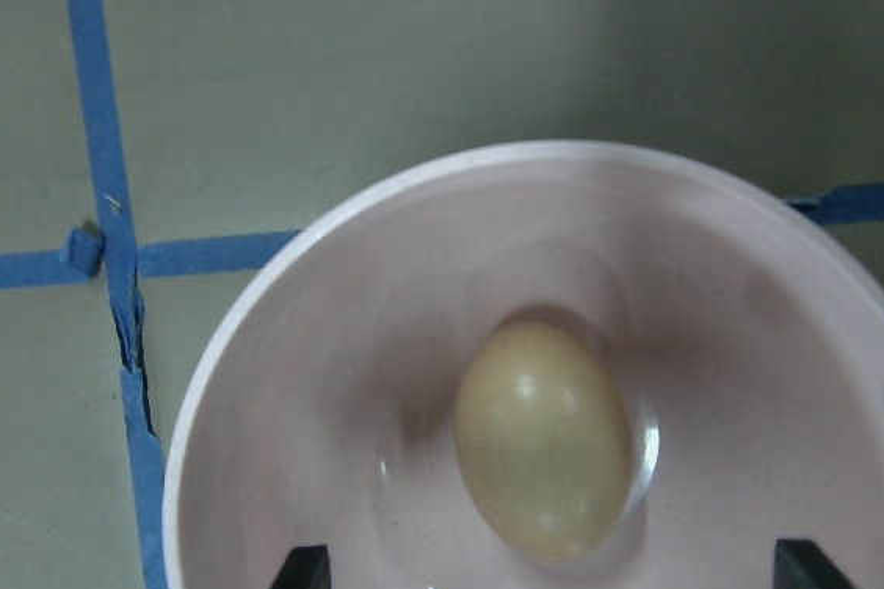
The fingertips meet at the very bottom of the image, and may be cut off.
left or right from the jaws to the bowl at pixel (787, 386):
right
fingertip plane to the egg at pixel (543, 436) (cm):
1.0
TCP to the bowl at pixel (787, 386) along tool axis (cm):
0.9
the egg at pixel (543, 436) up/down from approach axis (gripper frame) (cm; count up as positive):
2.5
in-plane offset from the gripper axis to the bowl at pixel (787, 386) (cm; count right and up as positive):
[5.6, 3.8]
